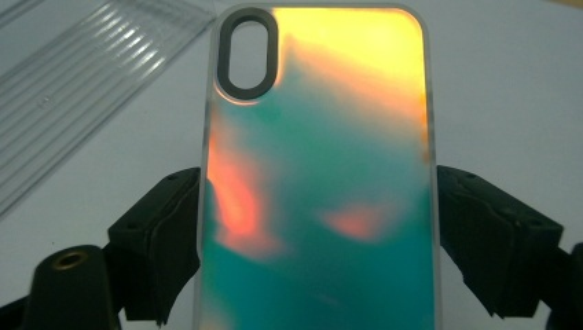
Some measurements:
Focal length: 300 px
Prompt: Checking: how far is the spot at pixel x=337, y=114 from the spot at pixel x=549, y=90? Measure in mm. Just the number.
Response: 186

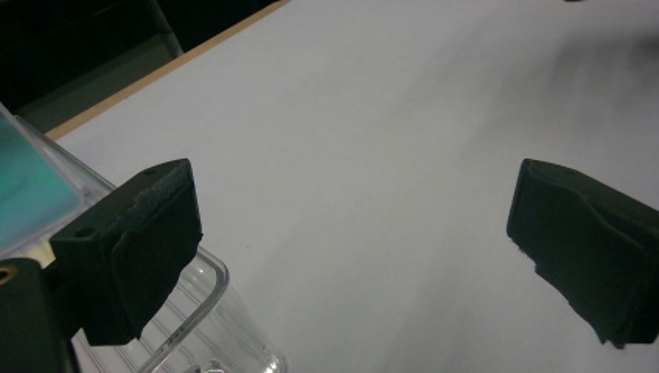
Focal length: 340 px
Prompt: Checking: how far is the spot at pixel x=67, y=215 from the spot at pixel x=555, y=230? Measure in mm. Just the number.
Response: 314

